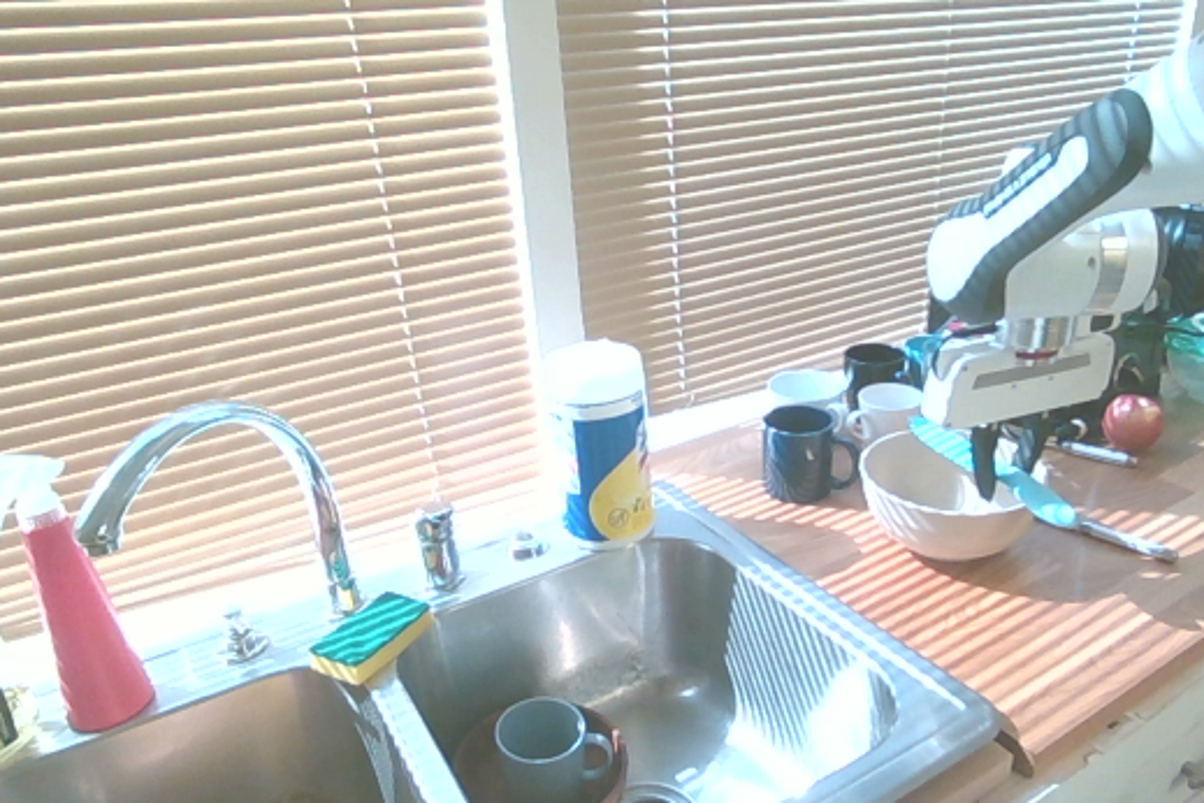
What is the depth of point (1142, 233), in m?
0.689
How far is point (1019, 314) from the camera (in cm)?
71.0
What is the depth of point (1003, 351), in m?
0.832
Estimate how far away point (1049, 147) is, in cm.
58.7
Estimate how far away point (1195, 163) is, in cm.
51.3
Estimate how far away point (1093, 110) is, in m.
0.552
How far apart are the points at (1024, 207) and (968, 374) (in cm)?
23.7
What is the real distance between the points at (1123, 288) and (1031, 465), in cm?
26.2
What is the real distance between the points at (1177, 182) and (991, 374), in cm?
32.7
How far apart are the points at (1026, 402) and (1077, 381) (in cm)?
6.0
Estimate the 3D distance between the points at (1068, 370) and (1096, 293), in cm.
18.7
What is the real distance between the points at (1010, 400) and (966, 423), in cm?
5.0
